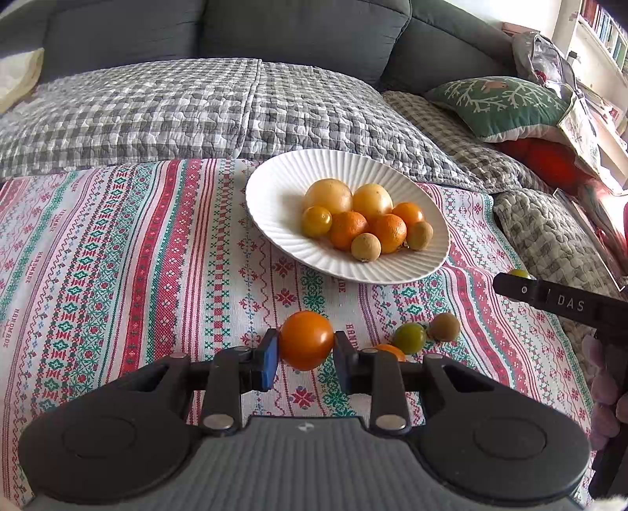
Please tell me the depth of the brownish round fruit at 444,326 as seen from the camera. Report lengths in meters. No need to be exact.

Estimated at 0.23 m.

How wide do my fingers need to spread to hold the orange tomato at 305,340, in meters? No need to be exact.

The orange tomato at 305,340: about 0.03 m.

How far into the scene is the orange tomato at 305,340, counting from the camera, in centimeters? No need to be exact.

I'd estimate 14 cm.

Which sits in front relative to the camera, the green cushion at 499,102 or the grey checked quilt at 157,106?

The grey checked quilt.

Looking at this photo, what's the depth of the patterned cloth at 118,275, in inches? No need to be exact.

Looks like 9 in.

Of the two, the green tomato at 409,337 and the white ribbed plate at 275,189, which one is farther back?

It would be the white ribbed plate.

